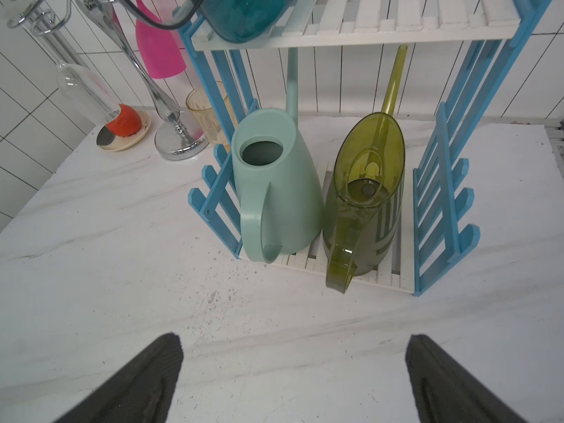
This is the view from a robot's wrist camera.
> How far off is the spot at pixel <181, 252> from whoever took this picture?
45.1 centimeters
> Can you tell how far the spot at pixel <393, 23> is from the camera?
19.4 centimeters
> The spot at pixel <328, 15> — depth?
21.3 centimeters
